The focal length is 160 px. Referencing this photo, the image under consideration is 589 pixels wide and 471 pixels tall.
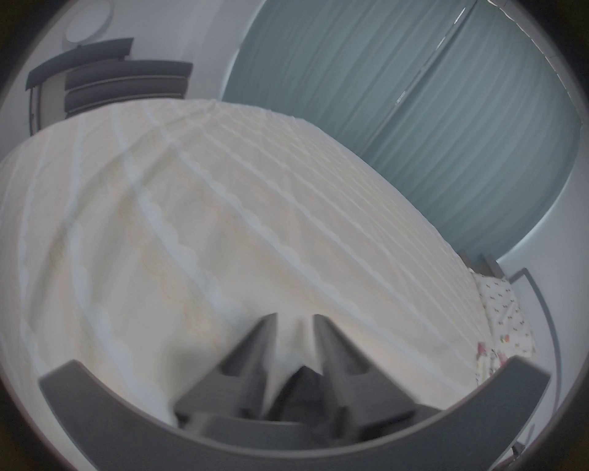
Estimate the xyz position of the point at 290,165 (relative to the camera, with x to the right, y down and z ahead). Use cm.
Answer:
(-0.7, -13.8, 29.8)

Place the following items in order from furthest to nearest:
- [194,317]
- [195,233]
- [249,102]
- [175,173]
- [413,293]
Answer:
[249,102]
[413,293]
[175,173]
[195,233]
[194,317]

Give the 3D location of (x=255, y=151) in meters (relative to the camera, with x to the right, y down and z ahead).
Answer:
(-0.072, -0.155, 0.272)

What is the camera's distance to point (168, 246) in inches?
4.11

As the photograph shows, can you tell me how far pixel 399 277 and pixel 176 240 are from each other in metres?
0.304

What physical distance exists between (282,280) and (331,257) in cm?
7.3

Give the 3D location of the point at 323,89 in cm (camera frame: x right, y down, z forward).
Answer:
(24.2, -119.0, 100.8)

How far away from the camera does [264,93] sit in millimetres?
1234

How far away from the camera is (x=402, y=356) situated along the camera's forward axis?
133mm

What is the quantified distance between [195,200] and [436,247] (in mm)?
785

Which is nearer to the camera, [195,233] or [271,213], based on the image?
[195,233]

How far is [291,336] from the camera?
0.107m

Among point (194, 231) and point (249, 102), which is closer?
point (194, 231)

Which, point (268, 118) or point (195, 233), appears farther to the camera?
point (268, 118)

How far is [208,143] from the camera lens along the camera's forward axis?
0.222 metres

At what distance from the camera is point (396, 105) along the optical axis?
809mm

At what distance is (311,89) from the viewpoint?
3.424ft

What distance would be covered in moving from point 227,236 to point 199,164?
0.123 m

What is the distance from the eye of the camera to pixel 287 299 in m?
0.126

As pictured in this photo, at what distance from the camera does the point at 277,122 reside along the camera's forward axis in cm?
52.9

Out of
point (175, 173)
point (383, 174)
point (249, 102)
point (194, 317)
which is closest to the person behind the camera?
point (194, 317)

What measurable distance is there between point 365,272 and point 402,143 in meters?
1.261

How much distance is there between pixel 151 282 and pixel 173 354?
0.049 meters
